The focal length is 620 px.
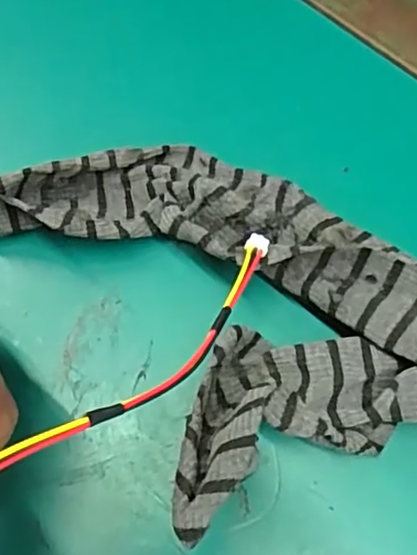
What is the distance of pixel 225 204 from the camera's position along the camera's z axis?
0.22m

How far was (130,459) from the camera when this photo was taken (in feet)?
0.69

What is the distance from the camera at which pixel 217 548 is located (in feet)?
0.66

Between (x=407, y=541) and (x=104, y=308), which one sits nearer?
(x=407, y=541)

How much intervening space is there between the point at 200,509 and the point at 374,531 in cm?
7.6

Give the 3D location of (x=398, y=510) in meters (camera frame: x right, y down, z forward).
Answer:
(0.062, 0.076, 0.206)

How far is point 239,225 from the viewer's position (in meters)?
0.23

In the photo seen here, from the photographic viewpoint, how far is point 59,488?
0.672 feet

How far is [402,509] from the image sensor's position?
8.12 inches

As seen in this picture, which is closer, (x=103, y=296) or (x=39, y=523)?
(x=39, y=523)

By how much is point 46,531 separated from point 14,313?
0.08 meters

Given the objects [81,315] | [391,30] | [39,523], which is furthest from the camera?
[391,30]

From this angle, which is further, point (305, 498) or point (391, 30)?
point (391, 30)

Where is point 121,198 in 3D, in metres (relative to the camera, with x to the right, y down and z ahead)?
(-0.035, -0.032, 0.246)

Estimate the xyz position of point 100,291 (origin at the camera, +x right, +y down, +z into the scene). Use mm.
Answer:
(-41, 5, 232)

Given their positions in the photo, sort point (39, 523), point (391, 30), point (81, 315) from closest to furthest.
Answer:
point (39, 523), point (81, 315), point (391, 30)

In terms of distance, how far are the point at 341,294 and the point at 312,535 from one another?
0.258 ft

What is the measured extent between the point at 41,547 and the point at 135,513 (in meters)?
0.03

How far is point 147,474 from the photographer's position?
0.21m

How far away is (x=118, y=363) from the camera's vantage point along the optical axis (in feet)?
0.73

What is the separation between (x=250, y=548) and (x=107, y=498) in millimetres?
49

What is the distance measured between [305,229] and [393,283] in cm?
3.5

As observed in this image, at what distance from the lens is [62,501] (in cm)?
20.4
